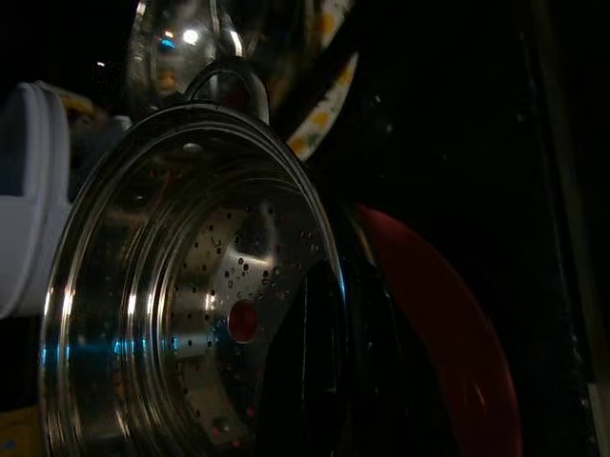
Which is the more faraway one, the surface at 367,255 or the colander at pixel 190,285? colander at pixel 190,285
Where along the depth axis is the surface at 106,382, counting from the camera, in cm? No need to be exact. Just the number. 19
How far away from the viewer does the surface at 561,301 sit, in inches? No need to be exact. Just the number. 6
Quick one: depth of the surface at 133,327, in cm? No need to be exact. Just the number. 20
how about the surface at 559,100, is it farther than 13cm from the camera Yes.
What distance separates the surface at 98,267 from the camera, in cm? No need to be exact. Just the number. 20
